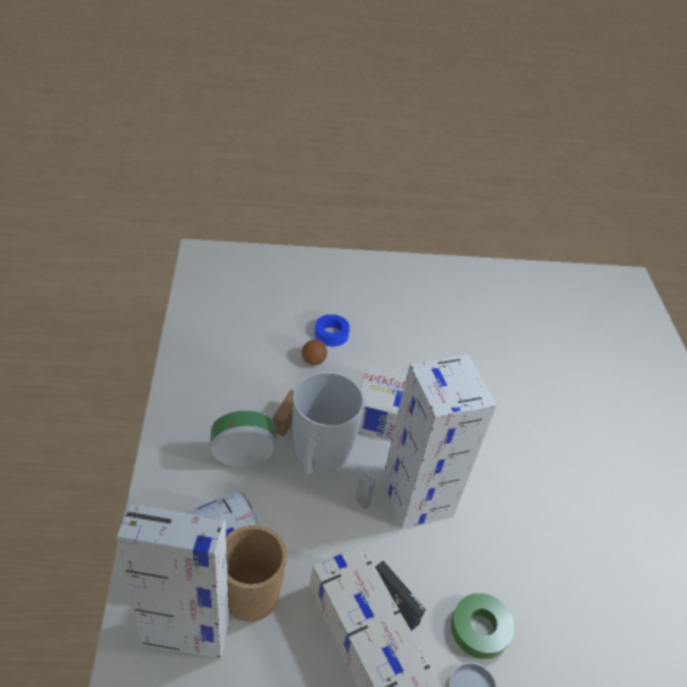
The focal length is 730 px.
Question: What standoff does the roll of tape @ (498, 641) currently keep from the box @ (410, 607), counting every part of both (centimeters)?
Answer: 3.7 cm

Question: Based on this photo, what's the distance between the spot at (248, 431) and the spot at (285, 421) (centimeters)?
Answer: 8.6 cm

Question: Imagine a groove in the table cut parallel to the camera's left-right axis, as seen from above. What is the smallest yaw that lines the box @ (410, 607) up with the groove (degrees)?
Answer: 51°

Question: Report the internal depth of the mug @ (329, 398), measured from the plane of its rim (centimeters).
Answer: 10.6 cm

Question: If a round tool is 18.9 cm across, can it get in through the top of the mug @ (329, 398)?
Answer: No

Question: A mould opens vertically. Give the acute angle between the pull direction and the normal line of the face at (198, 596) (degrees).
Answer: 90°

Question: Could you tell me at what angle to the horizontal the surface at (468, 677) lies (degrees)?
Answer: 0°

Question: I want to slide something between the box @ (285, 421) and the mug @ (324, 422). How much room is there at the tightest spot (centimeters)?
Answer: 1.4 cm

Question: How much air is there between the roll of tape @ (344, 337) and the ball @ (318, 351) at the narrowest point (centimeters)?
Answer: 2.0 cm

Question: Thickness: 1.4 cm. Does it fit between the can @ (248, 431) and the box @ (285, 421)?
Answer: Yes

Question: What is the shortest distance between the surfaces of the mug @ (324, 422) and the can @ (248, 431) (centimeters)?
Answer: 2.3 cm

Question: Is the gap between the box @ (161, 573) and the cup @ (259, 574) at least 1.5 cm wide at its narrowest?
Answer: No

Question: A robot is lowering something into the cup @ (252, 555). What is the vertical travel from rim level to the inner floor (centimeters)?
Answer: 9.0 cm

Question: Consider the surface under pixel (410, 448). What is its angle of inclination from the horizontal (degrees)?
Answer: 90°

